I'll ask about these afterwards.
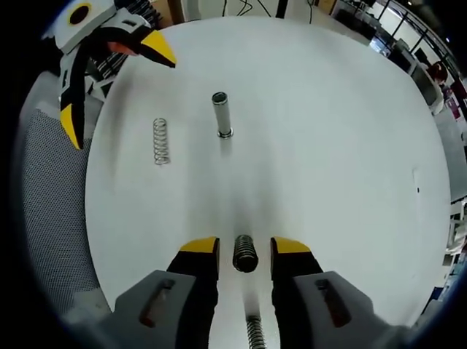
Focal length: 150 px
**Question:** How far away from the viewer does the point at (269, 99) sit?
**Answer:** 16.9 centimeters

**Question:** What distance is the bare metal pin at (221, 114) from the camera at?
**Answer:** 11.9 centimeters

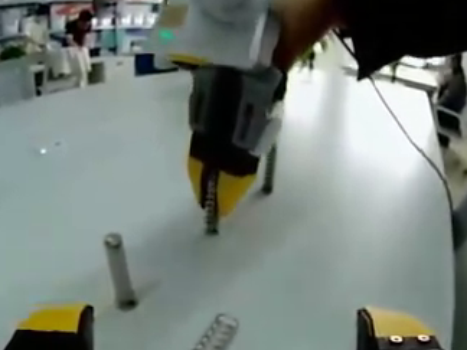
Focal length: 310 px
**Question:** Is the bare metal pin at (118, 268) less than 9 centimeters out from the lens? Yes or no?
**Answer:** no

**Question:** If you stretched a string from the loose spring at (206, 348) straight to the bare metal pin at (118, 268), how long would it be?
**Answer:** 7.3 centimeters

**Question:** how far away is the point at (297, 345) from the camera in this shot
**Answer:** 17.2 centimeters

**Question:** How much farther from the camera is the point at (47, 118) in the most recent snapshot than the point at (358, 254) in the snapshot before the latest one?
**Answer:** 51.0 centimeters

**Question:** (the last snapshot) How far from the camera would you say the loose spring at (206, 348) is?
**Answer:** 16.7 centimeters

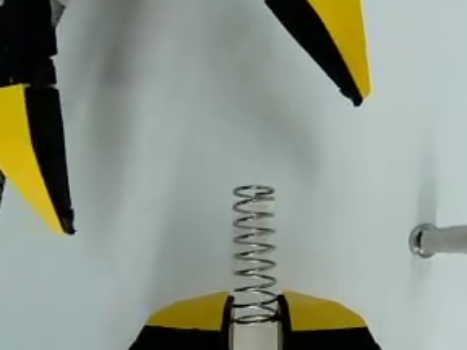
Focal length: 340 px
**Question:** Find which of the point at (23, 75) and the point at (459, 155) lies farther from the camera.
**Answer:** the point at (459, 155)

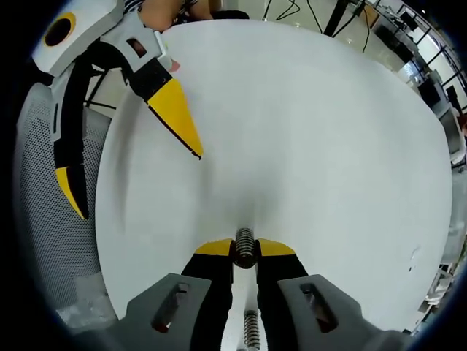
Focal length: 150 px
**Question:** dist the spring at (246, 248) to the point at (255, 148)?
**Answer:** 9.3 centimeters

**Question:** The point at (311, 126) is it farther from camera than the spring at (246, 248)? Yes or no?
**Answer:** yes

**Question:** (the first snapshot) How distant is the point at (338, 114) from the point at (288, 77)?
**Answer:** 8.6 centimeters

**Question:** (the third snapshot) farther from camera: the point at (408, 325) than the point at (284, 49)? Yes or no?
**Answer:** no

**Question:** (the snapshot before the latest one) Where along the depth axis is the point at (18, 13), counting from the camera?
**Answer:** 7.6 centimeters

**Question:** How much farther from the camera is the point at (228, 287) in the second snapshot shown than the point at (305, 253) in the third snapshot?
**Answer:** 7.2 centimeters

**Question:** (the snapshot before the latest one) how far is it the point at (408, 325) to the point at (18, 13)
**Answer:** 19.4 centimeters

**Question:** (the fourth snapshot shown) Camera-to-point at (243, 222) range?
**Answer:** 13.9 centimeters

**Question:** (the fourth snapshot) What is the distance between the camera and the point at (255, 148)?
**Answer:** 15.0 centimeters

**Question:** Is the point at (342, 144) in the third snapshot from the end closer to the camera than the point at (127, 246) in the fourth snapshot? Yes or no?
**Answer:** no

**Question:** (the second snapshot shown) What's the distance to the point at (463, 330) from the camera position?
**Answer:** 18.0 centimeters

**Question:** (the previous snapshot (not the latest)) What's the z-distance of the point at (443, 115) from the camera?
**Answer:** 15.4 centimeters

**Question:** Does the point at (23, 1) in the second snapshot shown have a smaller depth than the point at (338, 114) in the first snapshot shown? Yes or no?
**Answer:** no

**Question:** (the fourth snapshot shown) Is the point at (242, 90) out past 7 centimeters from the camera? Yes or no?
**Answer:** yes

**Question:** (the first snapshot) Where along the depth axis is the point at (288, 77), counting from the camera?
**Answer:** 18.1 centimeters

